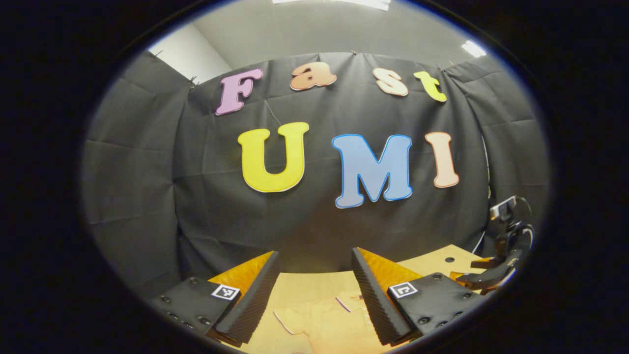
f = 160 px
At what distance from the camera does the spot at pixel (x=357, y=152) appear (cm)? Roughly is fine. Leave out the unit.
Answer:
65
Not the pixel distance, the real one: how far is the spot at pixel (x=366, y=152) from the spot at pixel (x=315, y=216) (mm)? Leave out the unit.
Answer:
379
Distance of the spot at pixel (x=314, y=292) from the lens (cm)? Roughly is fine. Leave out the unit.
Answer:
49
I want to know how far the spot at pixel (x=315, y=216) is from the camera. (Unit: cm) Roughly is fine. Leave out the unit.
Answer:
65
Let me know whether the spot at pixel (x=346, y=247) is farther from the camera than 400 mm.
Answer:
yes
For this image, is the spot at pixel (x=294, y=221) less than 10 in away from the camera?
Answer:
no
